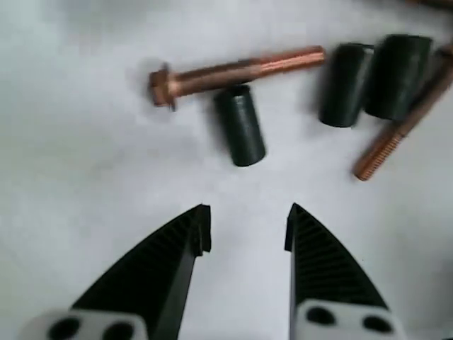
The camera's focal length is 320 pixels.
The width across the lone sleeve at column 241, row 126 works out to 1.7 cm.
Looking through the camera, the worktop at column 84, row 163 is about 16.7 cm away.
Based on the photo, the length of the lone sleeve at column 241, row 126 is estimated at 3.7 cm.
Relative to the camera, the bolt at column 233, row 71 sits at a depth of 13.4 cm.
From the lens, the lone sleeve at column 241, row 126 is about 14.3 cm away.
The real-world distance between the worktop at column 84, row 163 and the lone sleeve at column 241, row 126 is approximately 8.6 cm.
